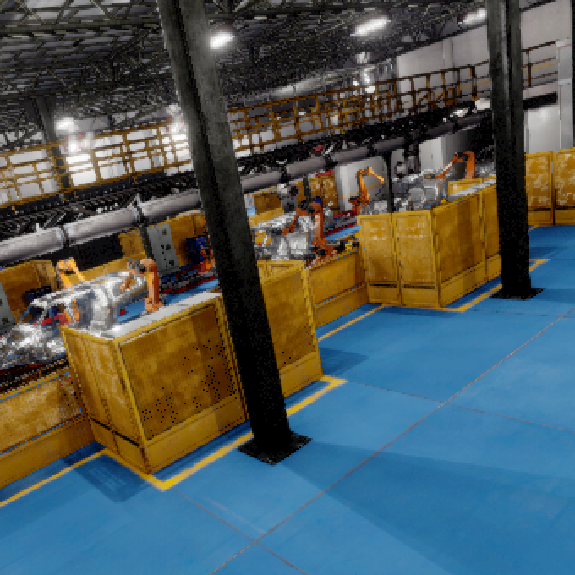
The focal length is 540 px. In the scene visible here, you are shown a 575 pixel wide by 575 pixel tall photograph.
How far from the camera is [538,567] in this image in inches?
211

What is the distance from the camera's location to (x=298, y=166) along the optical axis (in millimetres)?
16750

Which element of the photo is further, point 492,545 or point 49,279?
point 49,279

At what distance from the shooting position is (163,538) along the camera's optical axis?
638 cm

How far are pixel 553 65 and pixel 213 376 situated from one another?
104 ft

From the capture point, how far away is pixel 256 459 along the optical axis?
7.93 m

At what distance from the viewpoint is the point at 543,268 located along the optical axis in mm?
14782

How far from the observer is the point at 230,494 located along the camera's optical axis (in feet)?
23.4

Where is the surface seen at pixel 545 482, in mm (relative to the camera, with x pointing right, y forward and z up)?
(2899, 6600, -2290)

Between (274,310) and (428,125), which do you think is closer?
(274,310)

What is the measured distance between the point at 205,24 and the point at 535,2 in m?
31.9

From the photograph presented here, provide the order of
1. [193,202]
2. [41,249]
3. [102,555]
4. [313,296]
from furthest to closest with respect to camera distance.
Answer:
[193,202], [313,296], [41,249], [102,555]

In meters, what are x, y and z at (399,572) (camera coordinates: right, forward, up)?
(1.11, 5.47, -2.91)

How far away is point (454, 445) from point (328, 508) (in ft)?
6.73

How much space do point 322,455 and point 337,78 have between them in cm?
2958

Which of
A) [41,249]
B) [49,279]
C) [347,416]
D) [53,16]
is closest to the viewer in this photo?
[347,416]

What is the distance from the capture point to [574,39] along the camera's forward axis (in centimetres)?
1811

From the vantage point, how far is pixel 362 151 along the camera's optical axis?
18.7 m

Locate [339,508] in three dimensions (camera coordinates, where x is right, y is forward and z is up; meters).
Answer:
(0.60, 6.58, -2.73)

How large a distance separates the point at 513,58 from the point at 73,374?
406 inches

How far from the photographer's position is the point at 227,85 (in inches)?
1568

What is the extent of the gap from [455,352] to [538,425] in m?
2.88

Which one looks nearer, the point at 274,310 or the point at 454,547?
the point at 454,547
